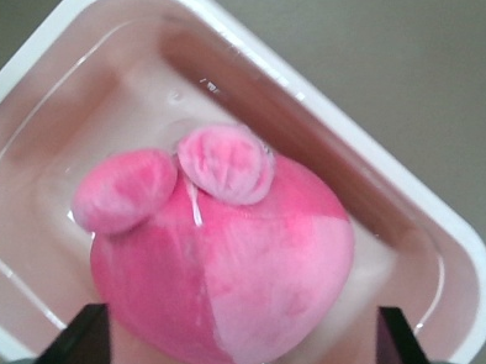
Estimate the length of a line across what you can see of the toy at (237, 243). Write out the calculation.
Physical size: about 18.8 cm
Endpoints: (98, 289), (343, 209)
Size in pixels = sqrt((343 - 98)^2 + (289 - 209)^2) = 258 px
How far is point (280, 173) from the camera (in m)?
0.341
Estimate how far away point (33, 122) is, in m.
0.334
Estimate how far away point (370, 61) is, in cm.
43.0
